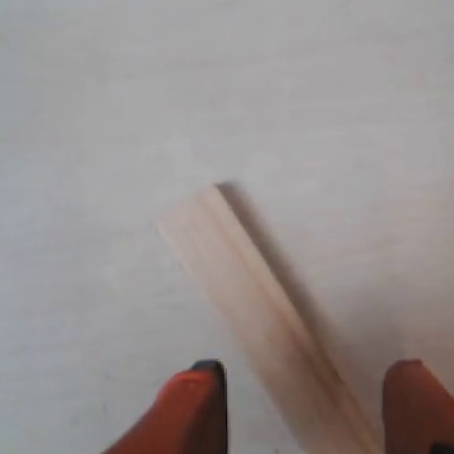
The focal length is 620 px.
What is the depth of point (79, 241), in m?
0.156
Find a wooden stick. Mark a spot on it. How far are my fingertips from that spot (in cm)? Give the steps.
Where the fingertips would meet: at (312, 405), depth ≈ 12.0 cm
Wooden stick: at (210, 240), depth ≈ 15.9 cm
Ahead = object depth - fingertip depth = 15.9 - 12.0 = 3.9 cm
Right of the fingertips ≈ -2.6 cm
Down from the fingertips ≈ -3.2 cm
Straight-line distance = sqrt(ahead^2 + right^2 + down^2) = sqrt(3.9^2 + (-2.6)^2 + (-3.2)^2) = 5.7 cm
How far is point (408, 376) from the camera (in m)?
0.108
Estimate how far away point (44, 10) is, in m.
0.155
